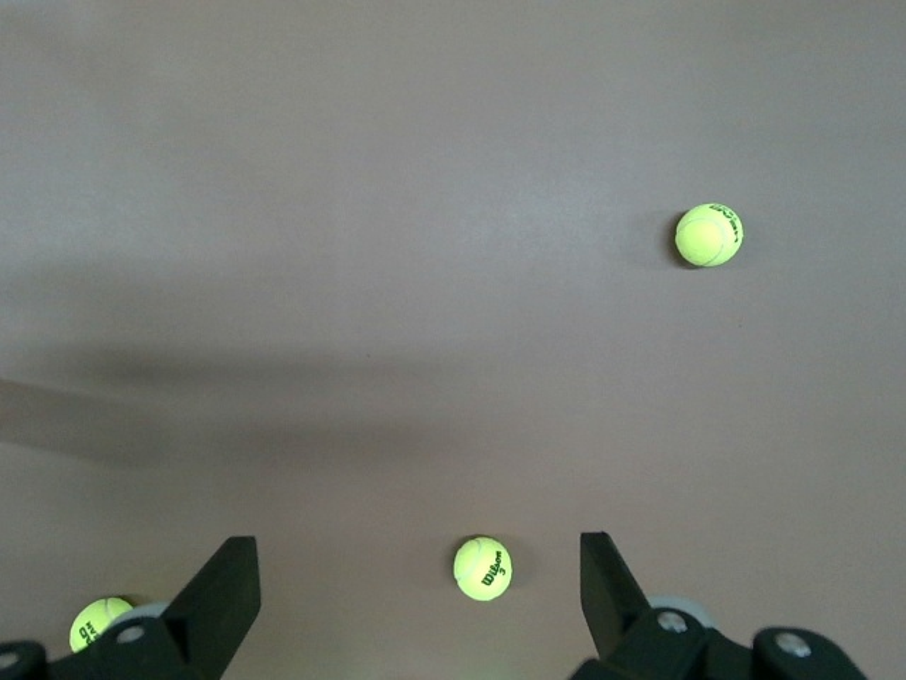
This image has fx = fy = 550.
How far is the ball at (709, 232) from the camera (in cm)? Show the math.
Actual size ~ 6.3 cm
Endpoints: (709, 204), (709, 265)
Apparent size = 265 - 204 = 61 px
Distance from the camera = focal length * actual size / apparent size = 550 * 6.3 / 61 = 56.8 cm
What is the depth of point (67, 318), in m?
0.64
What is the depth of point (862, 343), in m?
0.64
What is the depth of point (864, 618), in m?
0.68
